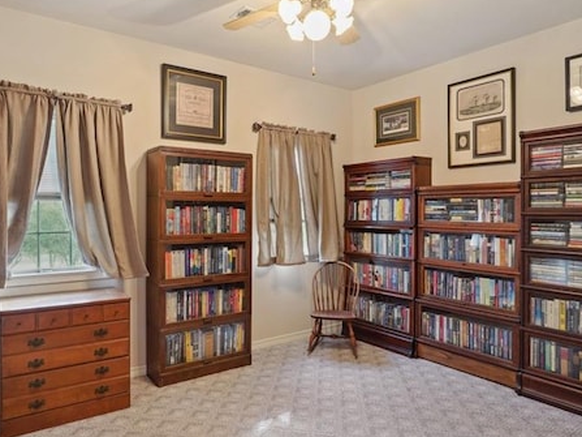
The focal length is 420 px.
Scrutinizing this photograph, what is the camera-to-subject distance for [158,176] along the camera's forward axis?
10.4 ft

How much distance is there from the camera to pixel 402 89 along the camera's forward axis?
4510 mm

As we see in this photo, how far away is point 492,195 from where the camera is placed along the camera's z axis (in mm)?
3588

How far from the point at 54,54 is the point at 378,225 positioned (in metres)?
3.21

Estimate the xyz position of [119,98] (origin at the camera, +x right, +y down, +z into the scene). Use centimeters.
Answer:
(-136, -94, 324)

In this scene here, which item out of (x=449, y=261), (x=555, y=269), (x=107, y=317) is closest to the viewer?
(x=107, y=317)

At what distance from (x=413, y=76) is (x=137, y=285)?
3331 millimetres

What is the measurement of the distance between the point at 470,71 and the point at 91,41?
3212 millimetres

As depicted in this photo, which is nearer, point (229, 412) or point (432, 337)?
point (229, 412)

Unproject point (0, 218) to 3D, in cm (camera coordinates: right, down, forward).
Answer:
(-185, 0, 252)

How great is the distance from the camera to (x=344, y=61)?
157 inches

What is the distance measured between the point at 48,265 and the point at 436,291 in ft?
10.7

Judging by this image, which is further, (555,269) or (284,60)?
(284,60)

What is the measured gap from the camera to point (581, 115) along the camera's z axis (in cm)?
334

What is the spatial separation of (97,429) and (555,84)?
4065 mm

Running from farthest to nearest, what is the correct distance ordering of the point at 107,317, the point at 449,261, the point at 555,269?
the point at 449,261 → the point at 555,269 → the point at 107,317

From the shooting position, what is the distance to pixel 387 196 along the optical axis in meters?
4.32

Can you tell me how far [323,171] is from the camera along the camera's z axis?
4499 mm

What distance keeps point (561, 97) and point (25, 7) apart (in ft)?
12.9

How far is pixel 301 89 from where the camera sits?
448 centimetres

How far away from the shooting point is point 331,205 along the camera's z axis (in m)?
4.52

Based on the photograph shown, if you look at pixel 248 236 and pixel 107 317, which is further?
pixel 248 236

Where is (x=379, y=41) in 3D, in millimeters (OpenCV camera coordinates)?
(702, -1431, 3545)
